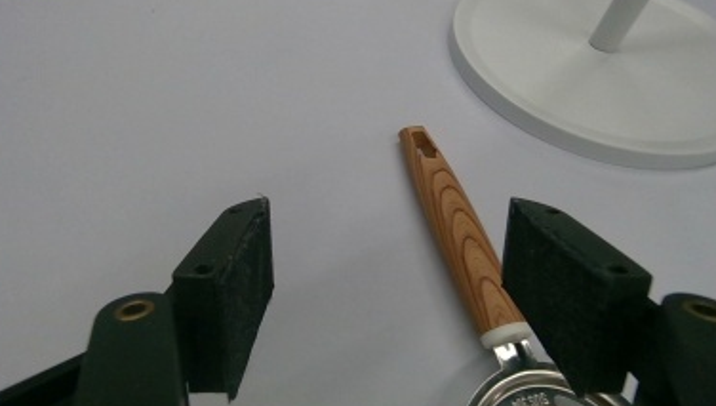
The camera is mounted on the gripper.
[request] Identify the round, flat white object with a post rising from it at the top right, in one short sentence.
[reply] It looks like the base of a stand.
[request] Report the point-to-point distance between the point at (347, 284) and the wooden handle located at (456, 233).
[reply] around 0.052 m
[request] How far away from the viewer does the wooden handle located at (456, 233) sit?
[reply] around 0.179 m
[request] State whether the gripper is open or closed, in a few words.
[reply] The gripper is open.
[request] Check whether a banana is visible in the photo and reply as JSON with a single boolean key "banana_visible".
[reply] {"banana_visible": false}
